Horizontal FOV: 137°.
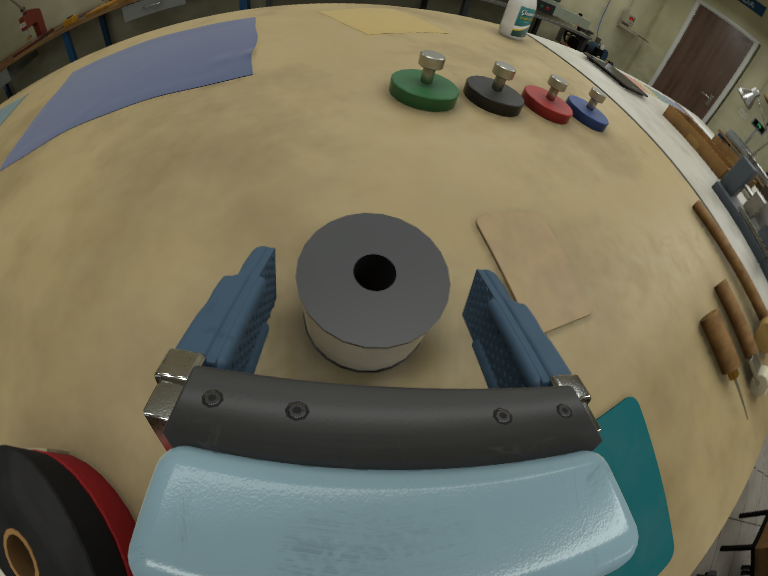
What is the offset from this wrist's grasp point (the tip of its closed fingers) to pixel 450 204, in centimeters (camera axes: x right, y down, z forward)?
(5.6, -6.2, 8.6)

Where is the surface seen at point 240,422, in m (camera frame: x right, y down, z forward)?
(-0.027, 0.025, 0.053)

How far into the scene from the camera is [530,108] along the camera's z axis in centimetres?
36.2

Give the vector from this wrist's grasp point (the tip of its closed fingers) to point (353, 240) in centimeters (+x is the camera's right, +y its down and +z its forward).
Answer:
(-1.0, -2.1, 0.0)

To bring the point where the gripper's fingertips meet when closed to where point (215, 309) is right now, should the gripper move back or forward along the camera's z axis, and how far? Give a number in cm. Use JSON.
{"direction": "back", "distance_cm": 5.9}

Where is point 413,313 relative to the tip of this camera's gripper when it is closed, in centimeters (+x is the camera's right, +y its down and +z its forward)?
(1.7, 1.3, -1.4)

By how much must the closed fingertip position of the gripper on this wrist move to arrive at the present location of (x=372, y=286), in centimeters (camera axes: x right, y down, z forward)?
(-0.2, 0.1, 2.5)

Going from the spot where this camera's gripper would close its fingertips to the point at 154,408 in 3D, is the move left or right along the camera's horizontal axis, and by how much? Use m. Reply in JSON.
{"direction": "left", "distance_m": 0.050}

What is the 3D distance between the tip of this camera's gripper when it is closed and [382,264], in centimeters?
1.1

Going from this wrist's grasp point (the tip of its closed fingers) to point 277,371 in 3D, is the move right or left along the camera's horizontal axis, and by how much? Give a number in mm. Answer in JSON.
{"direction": "left", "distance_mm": 52}

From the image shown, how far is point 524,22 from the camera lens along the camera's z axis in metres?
0.540

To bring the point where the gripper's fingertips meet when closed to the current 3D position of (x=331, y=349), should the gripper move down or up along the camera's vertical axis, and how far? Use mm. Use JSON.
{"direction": "down", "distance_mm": 32}

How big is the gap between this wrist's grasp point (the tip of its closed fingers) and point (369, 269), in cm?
1.3

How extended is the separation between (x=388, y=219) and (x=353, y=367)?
0.079 m

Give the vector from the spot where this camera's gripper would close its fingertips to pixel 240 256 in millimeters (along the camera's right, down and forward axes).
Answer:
(-87, -18, 37)

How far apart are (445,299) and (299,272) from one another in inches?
2.64

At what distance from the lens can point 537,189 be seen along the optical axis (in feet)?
0.889

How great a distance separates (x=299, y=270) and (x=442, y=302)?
0.217 ft

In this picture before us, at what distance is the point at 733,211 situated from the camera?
1.368 feet

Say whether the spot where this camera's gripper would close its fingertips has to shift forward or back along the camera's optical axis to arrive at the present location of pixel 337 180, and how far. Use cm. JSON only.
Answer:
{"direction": "forward", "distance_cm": 8.1}
